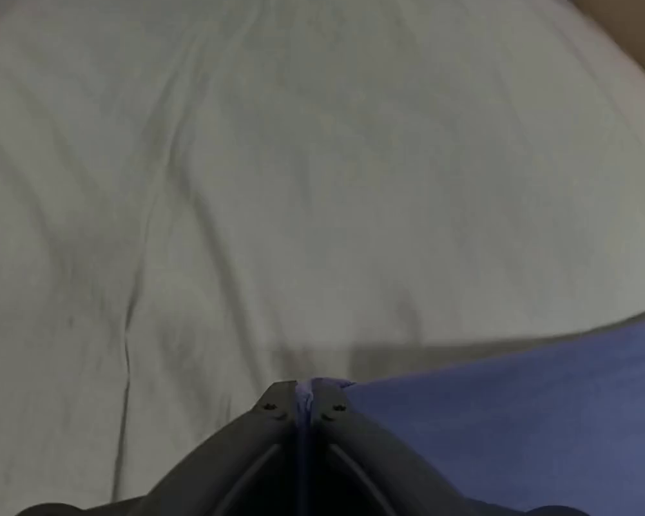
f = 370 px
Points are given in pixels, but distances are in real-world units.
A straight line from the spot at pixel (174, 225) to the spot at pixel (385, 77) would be 0.218 m long.
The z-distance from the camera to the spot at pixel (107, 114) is 0.229 m.
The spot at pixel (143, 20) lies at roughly 0.310 m from the camera.
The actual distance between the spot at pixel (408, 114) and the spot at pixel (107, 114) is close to 0.232 m.
